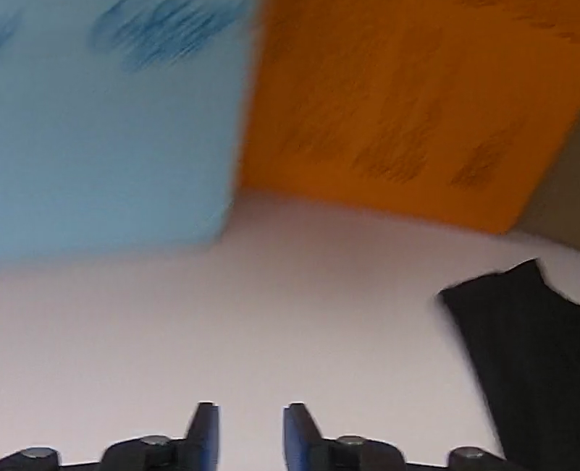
Input: In terms of distance from the camera, does pixel (370,171) exceed the orange box at pixel (450,33)?
Output: yes
Input: Estimate, in the real 3D scene, the distance from pixel (536,322) to the orange box at pixel (450,33).
Output: 16.3 cm
Input: camera to pixel (127,369) distance pls
Output: 22.3 cm
Input: Distance from pixel (127,369) to pixel (193,326)?
Output: 3.7 cm
